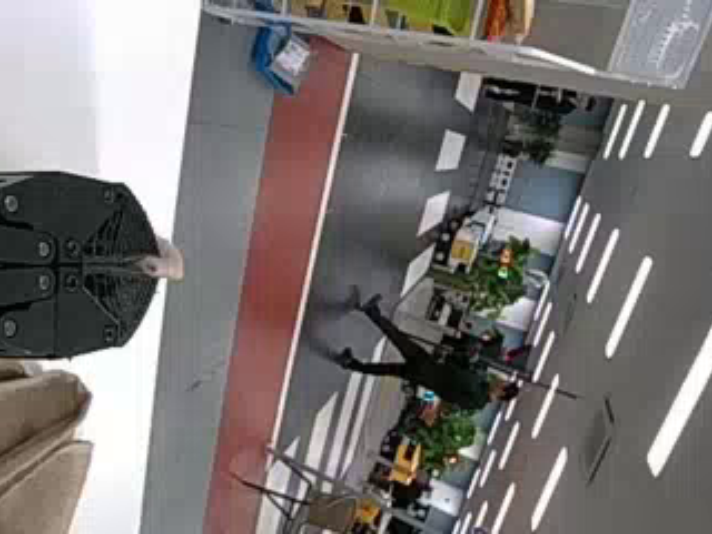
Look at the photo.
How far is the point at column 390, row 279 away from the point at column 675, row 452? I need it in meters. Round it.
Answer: 3.2
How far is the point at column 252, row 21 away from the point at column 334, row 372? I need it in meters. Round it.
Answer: 3.7
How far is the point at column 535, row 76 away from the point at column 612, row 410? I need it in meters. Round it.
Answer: 4.2
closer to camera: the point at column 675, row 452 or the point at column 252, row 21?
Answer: point at column 252, row 21
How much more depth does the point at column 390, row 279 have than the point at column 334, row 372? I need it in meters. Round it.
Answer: 1.2
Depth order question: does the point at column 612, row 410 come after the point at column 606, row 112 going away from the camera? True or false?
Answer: False.
